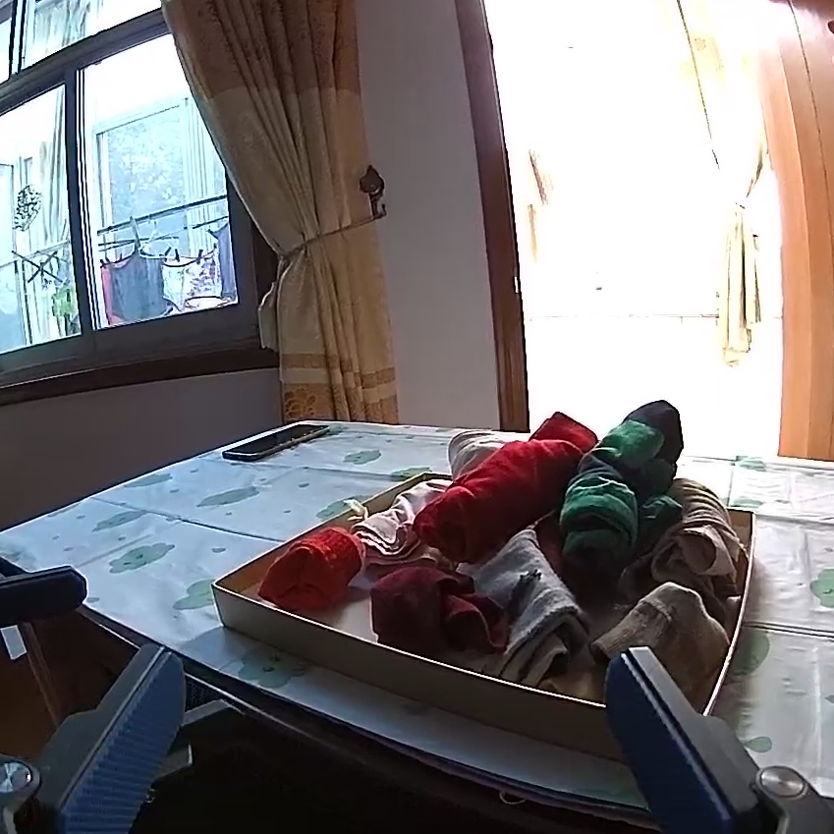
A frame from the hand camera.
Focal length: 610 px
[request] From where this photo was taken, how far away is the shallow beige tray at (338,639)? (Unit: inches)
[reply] about 13 inches
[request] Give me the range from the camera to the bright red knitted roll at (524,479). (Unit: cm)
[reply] about 39 centimeters
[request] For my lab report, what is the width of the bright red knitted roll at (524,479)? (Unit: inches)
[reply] about 2 inches
